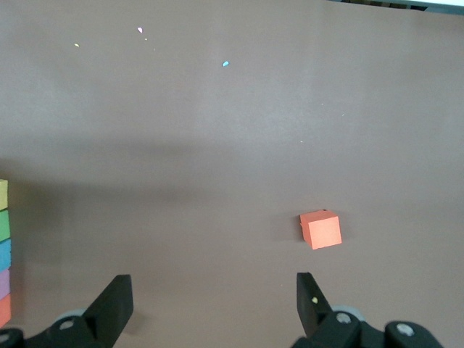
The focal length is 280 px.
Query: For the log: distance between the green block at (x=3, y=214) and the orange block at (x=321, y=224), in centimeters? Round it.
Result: ~65 cm
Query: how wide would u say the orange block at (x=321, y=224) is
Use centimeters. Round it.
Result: ~7 cm
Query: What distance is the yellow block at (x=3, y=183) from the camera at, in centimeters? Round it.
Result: ~57 cm
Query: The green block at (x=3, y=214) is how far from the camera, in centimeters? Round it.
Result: ~57 cm
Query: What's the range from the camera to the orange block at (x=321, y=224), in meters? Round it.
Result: ~0.56 m
